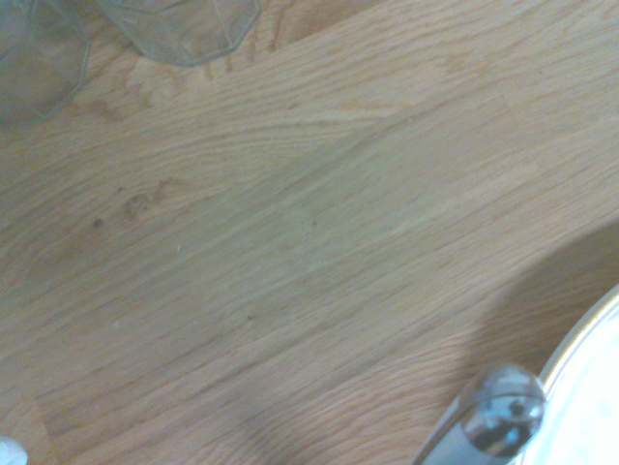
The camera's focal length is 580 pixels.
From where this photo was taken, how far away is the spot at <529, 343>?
25.7 cm
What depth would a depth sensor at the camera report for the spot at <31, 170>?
27.5 cm
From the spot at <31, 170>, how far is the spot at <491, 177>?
21.2 cm
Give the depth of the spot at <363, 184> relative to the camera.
26.8 cm
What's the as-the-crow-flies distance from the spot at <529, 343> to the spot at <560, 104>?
10.9 cm
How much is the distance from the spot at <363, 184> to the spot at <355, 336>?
6.9 cm
